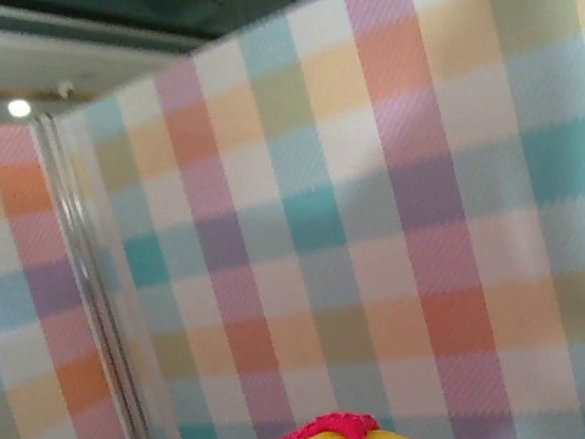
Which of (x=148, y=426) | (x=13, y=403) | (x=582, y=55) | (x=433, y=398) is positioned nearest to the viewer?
(x=582, y=55)

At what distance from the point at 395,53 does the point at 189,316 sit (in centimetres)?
54.6

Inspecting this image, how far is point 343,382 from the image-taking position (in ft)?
2.73

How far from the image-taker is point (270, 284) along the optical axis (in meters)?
0.87

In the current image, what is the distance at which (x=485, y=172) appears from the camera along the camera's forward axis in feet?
2.21

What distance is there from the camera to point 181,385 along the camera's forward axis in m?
1.01

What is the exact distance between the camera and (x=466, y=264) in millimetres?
704

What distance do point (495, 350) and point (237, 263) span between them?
413mm

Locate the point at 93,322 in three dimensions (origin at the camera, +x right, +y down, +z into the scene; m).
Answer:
(-0.357, 0.187, 1.049)

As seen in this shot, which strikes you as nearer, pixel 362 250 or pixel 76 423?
pixel 362 250

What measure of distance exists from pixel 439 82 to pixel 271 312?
42.4 centimetres

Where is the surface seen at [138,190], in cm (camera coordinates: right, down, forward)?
(-25.7, -4.8, 98.3)

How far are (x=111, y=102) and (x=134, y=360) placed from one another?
18.23 inches

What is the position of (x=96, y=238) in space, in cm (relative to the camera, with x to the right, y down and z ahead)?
(-35.1, 3.6, 105.6)

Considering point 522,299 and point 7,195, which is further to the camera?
point 7,195

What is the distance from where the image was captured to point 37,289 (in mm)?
983

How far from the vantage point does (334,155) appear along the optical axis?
0.78m

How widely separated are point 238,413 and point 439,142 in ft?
1.86

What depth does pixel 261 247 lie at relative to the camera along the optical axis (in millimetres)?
869

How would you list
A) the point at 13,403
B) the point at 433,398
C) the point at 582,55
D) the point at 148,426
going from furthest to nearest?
the point at 148,426, the point at 13,403, the point at 433,398, the point at 582,55

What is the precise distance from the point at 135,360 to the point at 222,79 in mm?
545

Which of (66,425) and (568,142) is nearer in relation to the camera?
(568,142)

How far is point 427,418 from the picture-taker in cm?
76.7
